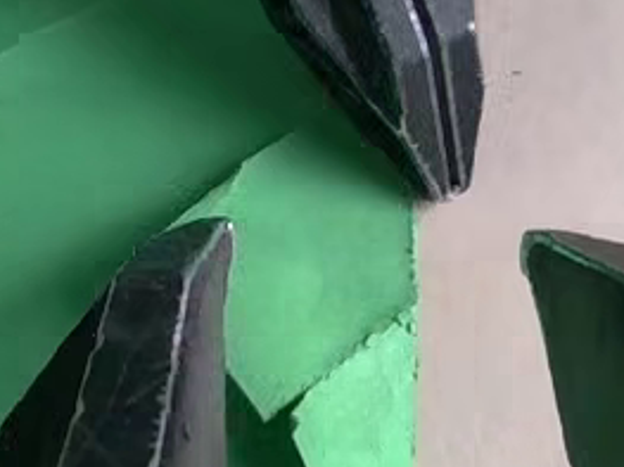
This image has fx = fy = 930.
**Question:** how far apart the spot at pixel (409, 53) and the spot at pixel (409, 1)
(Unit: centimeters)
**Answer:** 0.8 cm.

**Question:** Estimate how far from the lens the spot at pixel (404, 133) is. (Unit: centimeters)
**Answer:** 14.5 cm.

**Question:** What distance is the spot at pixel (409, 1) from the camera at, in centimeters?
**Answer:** 13.8 cm.

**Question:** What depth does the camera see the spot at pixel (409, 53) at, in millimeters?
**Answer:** 139 mm.

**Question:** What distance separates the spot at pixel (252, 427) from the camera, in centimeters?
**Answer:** 14.1 cm.

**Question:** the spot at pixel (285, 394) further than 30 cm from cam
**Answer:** No.

